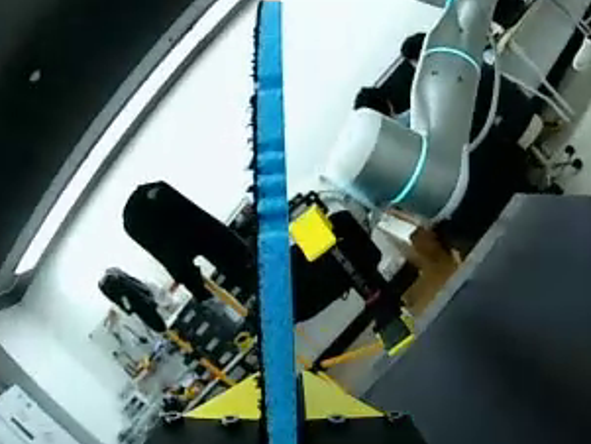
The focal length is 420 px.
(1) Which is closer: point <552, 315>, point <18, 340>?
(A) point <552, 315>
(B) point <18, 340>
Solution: A
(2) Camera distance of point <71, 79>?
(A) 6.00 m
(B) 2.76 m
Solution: B
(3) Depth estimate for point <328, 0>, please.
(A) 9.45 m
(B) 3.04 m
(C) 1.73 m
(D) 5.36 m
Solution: B
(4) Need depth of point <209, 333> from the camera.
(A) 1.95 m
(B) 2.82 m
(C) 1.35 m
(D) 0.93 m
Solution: B
